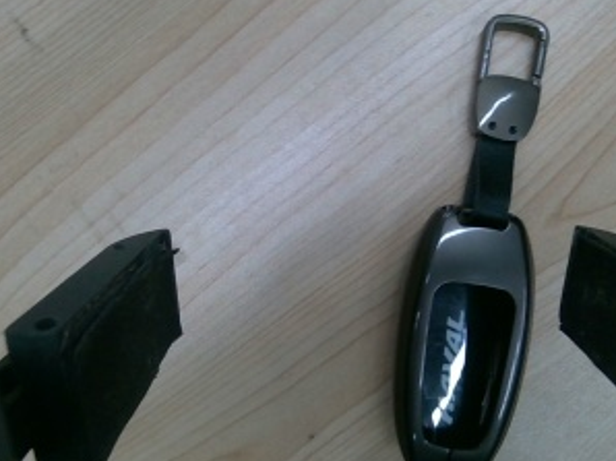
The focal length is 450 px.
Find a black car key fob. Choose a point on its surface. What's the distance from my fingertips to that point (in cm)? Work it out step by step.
Where the fingertips would meet: pixel (363, 249), depth ≈ 11.2 cm
Black car key fob: pixel (464, 335), depth ≈ 13.8 cm
Ahead = object depth − fingertip depth = 13.8 − 11.2 = 2.6 cm
Right of the fingertips ≈ 3.4 cm
Down from the fingertips ≈ 2.8 cm
Straight-line distance = √(ahead² + right² + down²) = √(2.6² + 3.4² + 2.8²) = 5.1 cm
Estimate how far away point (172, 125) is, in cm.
16.2
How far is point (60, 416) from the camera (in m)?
0.06
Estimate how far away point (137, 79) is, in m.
0.16
